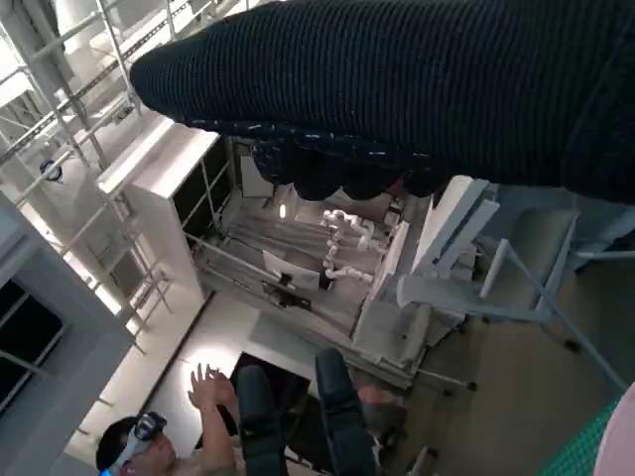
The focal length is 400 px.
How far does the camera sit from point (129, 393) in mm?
3988

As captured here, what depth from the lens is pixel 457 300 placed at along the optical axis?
4.624 feet

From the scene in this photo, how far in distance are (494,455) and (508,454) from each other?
0.13 meters

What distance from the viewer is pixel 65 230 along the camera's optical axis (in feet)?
9.33

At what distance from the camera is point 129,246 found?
11.964ft

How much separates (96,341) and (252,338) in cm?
155.6

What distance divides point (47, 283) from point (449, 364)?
3045 mm

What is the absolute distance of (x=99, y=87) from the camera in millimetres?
2799

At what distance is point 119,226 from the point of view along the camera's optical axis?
3.42 m

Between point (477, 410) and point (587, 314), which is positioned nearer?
point (587, 314)

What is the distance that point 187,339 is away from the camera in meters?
4.30

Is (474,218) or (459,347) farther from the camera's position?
(459,347)

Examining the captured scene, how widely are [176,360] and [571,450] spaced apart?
4.28 m

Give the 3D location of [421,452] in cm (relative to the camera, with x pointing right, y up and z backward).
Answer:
(74.3, -153.5, -281.8)

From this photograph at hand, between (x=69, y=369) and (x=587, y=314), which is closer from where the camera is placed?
(x=587, y=314)

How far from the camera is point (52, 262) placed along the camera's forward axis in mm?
2496

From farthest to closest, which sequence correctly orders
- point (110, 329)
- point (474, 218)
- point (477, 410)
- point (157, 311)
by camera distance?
point (157, 311), point (110, 329), point (477, 410), point (474, 218)

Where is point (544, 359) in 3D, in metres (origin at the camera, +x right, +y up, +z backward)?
(1.106, -0.597, -1.928)

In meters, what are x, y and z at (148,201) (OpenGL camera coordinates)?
(-1.418, 0.294, -3.359)

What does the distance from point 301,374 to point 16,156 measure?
3.09m

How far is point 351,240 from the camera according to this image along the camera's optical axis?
4.24m

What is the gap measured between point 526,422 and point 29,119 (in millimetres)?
3263

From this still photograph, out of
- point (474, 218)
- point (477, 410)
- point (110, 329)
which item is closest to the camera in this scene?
point (474, 218)
